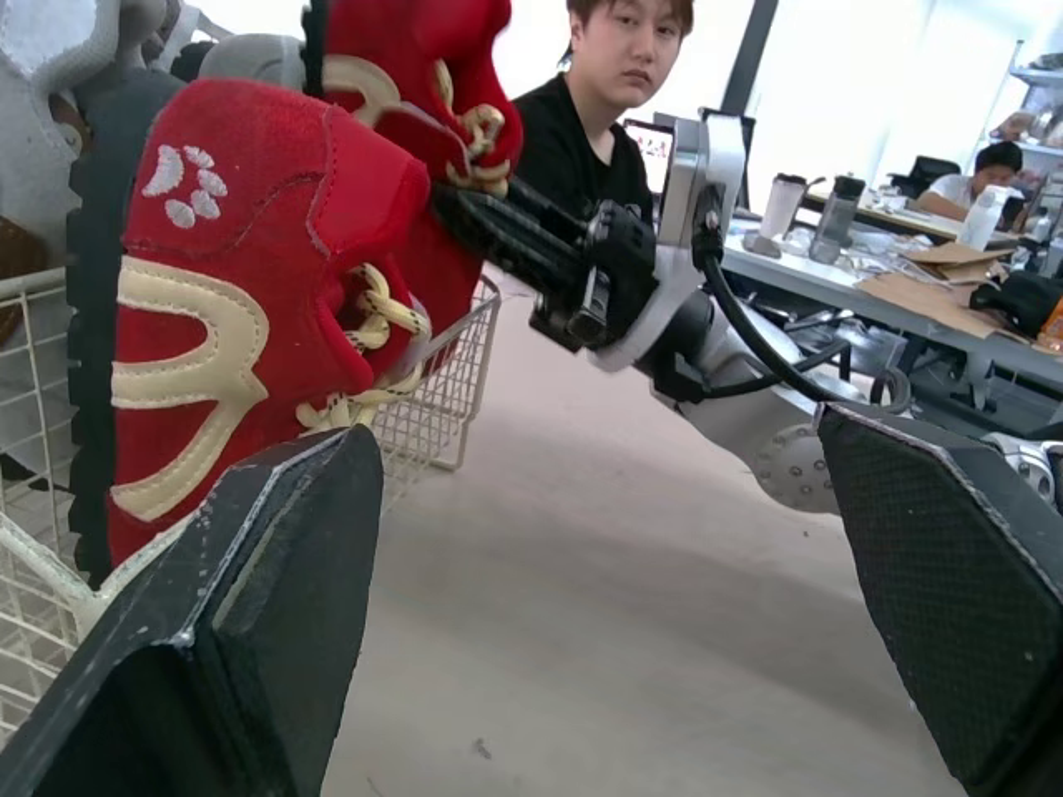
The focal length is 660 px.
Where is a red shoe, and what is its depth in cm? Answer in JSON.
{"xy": [268, 195], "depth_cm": 13.8}
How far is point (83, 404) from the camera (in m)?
0.16
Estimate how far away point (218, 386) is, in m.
0.15
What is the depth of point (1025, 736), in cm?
6.1
